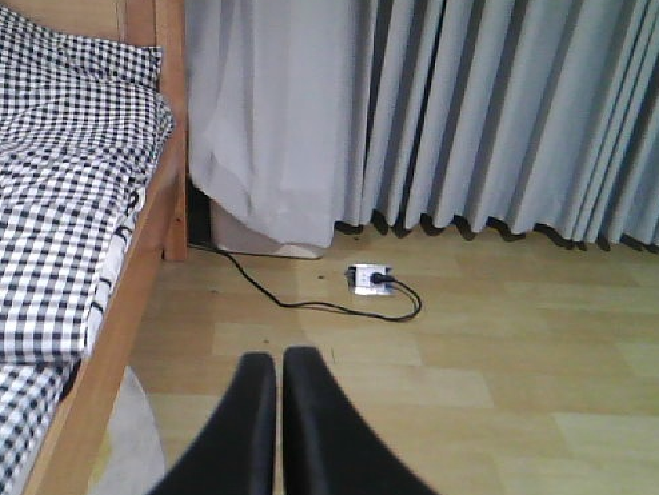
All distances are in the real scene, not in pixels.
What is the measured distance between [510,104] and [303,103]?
590 mm

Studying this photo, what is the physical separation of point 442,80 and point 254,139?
54.3 cm

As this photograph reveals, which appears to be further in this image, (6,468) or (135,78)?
(135,78)

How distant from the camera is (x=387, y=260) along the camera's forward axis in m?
1.955

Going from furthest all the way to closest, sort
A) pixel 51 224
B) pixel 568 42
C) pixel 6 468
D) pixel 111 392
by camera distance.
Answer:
pixel 568 42
pixel 111 392
pixel 51 224
pixel 6 468

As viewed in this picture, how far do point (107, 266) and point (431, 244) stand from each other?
1306mm

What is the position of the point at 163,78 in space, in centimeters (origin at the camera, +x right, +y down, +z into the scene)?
(-39.9, -40.9, 156.1)

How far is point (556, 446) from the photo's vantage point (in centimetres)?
140.6

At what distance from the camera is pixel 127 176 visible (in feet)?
3.447

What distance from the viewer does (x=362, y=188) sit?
1977 mm

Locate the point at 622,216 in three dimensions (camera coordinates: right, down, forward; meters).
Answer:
(0.863, -0.092, 2.049)

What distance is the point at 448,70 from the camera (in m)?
1.809

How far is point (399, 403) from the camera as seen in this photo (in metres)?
1.460

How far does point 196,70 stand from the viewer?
1651 millimetres

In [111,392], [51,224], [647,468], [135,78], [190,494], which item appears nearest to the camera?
[190,494]

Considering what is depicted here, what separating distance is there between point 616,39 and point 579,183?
16.10 inches

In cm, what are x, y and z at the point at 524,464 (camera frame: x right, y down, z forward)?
(38.1, 42.7, 135.7)

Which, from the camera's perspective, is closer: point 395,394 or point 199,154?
point 395,394

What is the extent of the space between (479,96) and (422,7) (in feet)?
0.985

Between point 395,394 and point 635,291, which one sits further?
point 635,291

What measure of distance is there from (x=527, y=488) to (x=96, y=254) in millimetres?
927

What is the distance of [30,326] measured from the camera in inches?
28.98

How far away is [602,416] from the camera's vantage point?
1.498 metres
